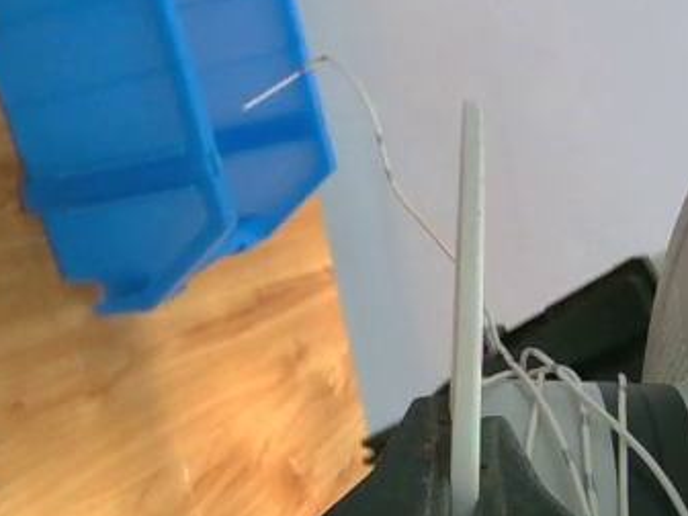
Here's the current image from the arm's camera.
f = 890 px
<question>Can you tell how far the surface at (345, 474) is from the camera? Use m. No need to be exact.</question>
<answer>0.79 metres</answer>
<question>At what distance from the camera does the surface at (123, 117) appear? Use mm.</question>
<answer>449 millimetres</answer>
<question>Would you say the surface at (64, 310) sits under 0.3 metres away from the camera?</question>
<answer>No</answer>
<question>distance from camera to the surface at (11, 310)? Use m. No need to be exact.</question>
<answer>0.46 metres</answer>
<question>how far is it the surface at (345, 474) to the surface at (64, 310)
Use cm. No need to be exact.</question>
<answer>37 centimetres</answer>
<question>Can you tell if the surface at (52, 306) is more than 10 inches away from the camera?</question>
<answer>Yes</answer>
